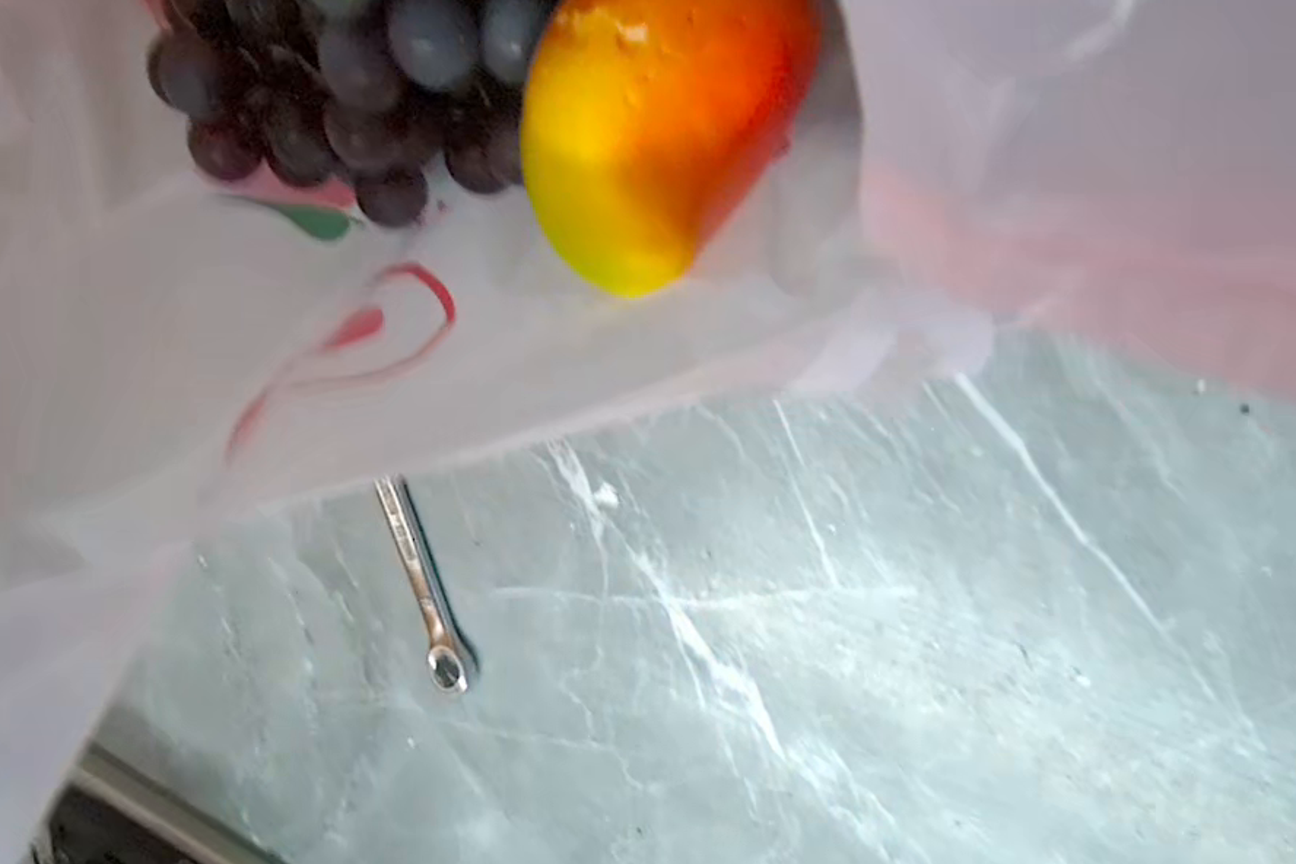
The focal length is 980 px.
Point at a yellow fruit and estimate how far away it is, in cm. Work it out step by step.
Pixel: (675, 63)
Edges: (539, 48), (780, 149)
Apparent size = sqrt((780 - 539)^2 + (149 - 48)^2) = 261 px
Physical size ≈ 5.2 cm
Depth = focal length * physical size / apparent size = 980 * 5.2 / 261 = 19.5 cm
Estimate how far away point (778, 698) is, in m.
0.279
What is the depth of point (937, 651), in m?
0.254
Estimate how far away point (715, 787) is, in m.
0.298
